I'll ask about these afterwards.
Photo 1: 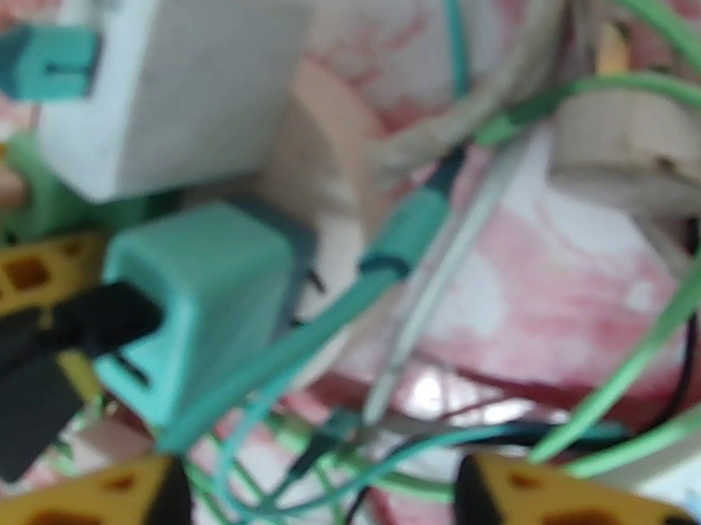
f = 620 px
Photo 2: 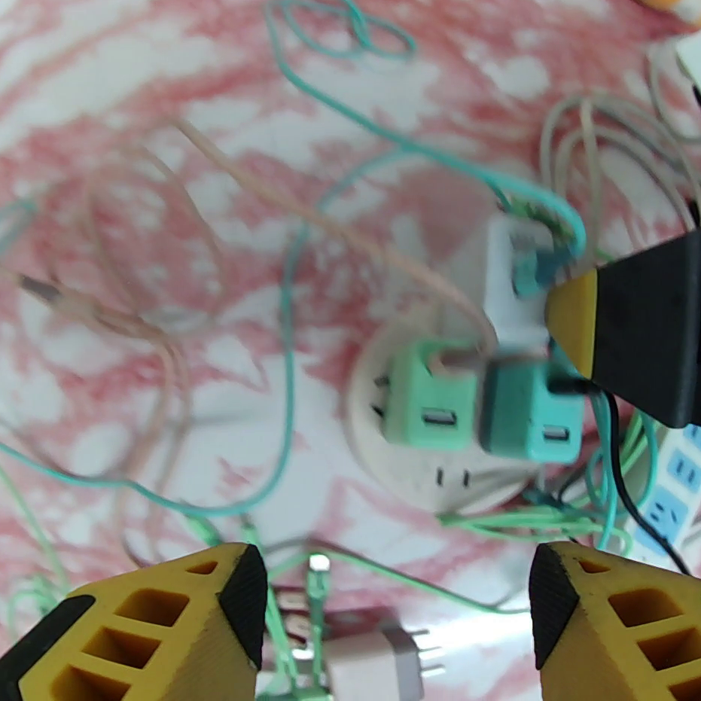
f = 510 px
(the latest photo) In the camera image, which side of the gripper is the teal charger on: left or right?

right

